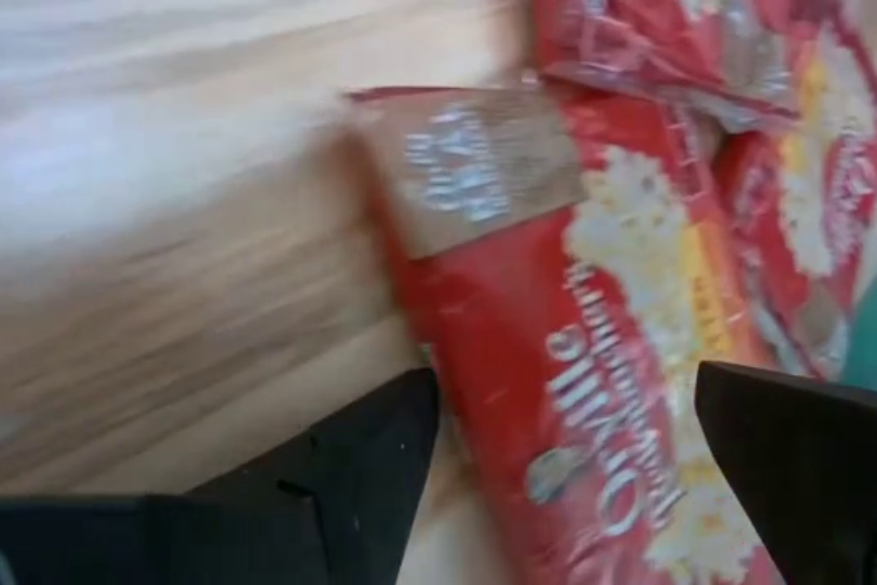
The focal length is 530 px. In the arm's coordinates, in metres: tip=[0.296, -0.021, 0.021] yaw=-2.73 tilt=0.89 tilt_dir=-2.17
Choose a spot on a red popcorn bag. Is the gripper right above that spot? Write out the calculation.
Red popcorn bag: pixel (803, 176)
Spot straight below the gripper: (543, 387)
Error right in the image ≈ 0.141 m
Error up in the image ≈ 0.075 m
Image right, in the arm's axes = (cos(yaw), sin(yaw)) = (cos(-2.73), sin(-2.73)) = (-0.916, -0.400)
Image up, in the arm's axes = (-sin(yaw), cos(yaw)) = (0.400, -0.916)
Move = error right * image right + error up * image up = 0.141 * (-0.916, -0.400) + 0.075 * (0.400, -0.916) = (-0.099, -0.125) m
Goal = tip + move = (0.296, -0.021) + (-0.099, -0.125) = (0.197, -0.146) m
Length of the move = sqrt((-0.099)^2 + (-0.125)^2) = 0.159 m
Lined up (within 0.02 m)? 0.159 >= 0.02, so no
